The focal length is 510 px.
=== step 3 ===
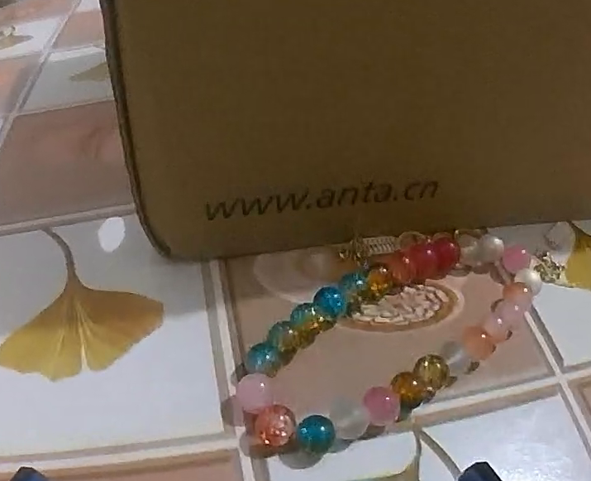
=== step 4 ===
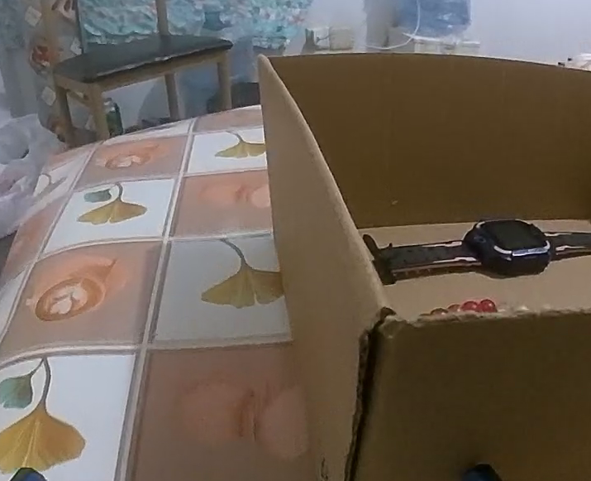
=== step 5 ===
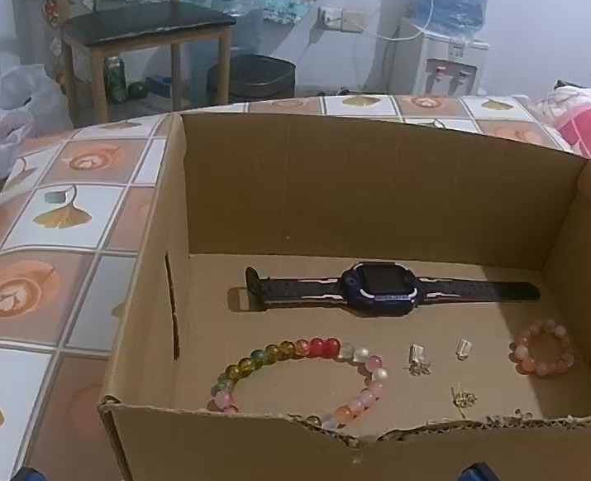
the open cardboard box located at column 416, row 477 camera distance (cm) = 16.8
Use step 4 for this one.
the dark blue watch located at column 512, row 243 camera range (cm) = 27.9
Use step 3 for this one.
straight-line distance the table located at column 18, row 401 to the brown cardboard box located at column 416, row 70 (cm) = 13.5
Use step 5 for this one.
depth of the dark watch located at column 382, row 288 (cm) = 33.5
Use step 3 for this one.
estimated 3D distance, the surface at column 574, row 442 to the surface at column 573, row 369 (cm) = 2.6
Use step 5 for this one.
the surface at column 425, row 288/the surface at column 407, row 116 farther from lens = surface at column 407, row 116
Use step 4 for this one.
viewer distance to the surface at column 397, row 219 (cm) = 32.3
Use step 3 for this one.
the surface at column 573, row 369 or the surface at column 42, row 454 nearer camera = surface at column 42, row 454
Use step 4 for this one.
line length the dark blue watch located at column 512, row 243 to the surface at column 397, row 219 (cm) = 7.6
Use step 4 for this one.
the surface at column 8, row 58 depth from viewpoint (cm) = 153.0
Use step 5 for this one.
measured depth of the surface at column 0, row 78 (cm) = 140.0
